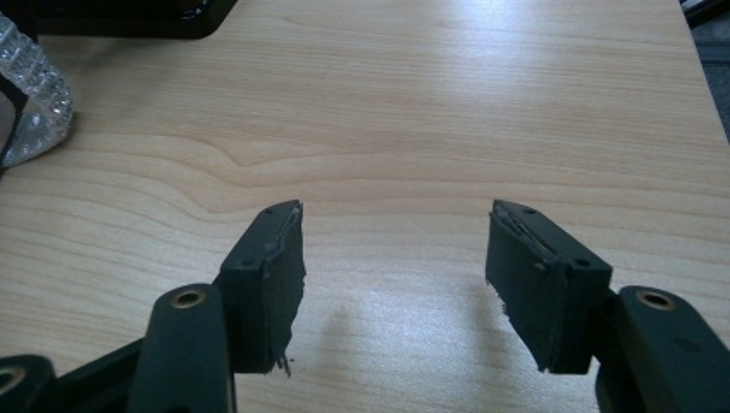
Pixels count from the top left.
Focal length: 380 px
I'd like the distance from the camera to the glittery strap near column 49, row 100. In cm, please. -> Estimated at 17 cm.
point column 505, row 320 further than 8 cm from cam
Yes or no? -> yes
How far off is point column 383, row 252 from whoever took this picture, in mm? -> The camera is 139 mm from point column 383, row 252.
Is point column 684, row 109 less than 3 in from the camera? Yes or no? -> no
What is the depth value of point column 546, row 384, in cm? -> Roughly 11 cm.
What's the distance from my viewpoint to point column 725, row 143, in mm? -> About 145 mm from the camera.
